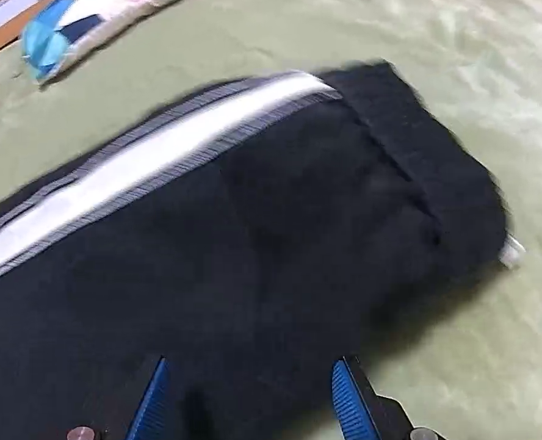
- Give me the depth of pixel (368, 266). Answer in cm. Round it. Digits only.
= 15
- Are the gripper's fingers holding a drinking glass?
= No, there's no drinking glass in the gripper's fingers.
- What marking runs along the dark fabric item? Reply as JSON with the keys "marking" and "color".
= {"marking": "stripe", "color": "white"}
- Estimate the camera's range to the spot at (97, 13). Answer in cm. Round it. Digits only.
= 52
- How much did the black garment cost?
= Can't tell from the photo.
